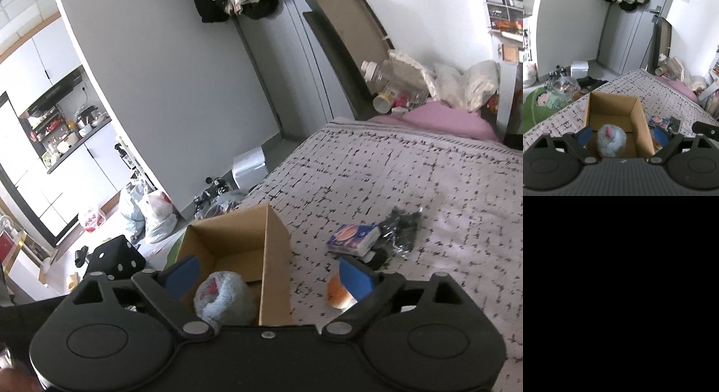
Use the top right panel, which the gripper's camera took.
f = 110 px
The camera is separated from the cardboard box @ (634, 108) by 37.1 centimetres.
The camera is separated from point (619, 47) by 135.4 centimetres.
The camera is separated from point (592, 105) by 35.2 centimetres.
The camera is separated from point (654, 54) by 77.2 centimetres.
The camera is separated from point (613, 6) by 110.1 centimetres.
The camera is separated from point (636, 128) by 33.1 centimetres.
